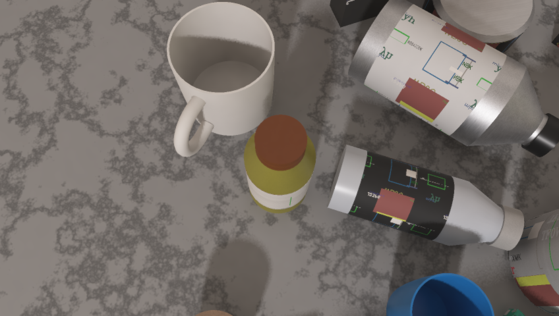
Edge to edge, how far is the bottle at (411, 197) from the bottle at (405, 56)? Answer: 28 millimetres
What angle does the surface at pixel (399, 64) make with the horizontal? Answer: 48°
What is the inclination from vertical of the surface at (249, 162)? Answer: 27°
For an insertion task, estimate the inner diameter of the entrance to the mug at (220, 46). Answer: 69 millimetres
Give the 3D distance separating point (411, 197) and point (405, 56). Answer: 98 millimetres
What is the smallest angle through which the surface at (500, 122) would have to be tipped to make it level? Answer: 58°
